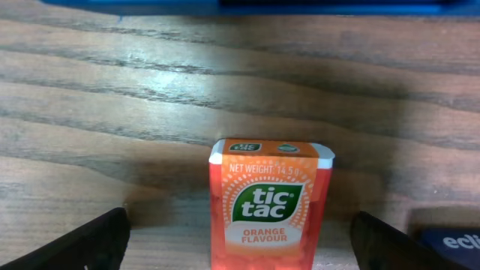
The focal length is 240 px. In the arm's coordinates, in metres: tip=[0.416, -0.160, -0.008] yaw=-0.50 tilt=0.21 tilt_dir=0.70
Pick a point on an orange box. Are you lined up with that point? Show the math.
Orange box: at (271, 202)
Where the gripper would land: (235, 225)
Error right in the image ≈ 0.012 m
Error up in the image ≈ 0.018 m
Image right, in the arm's axes = (cos(yaw), sin(yaw)) = (cos(-0.50), sin(-0.50)) = (0.878, -0.479)
Image up, in the arm's axes = (-sin(yaw), cos(yaw)) = (0.479, 0.878)
Move = error right * image right + error up * image up = 0.012 * (0.878, -0.479) + 0.018 * (0.479, 0.878) = (0.019, 0.010) m
New position = tip + move = (0.416, -0.160) + (0.019, 0.010) = (0.435, -0.150) m
Distance to move = sqrt(0.019^2 + 0.010^2) = 0.021 m
Lined up (within 0.02 m)? 0.021 >= 0.02, so no
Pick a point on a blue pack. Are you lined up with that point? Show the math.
Blue pack: at (452, 241)
Where the gripper would land: (235, 225)
Error right in the image ≈ 0.081 m
Error up in the image ≈ -0.002 m
Image right, in the arm's axes = (cos(yaw), sin(yaw)) = (cos(-0.50), sin(-0.50)) = (0.878, -0.479)
Image up, in the arm's axes = (-sin(yaw), cos(yaw)) = (0.479, 0.878)
Move = error right * image right + error up * image up = 0.081 * (0.878, -0.479) + (-0.002) * (0.479, 0.878) = (0.070, -0.041) m
New position = tip + move = (0.416, -0.160) + (0.070, -0.041) = (0.486, -0.201) m
Distance to move = sqrt(0.070^2 + (-0.041)^2) = 0.081 m
Lined up (within 0.02 m)? 0.081 >= 0.02, so no
